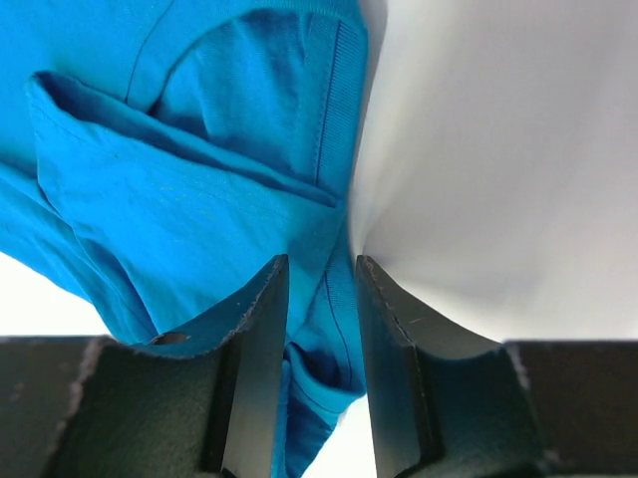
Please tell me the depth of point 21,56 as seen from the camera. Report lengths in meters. 0.199 m
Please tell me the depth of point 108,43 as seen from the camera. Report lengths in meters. 0.167 m
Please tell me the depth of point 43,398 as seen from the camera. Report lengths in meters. 0.032 m
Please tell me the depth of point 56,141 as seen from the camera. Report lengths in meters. 0.193 m
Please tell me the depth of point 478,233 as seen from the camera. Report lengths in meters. 0.131 m
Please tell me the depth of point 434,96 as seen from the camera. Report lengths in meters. 0.118 m
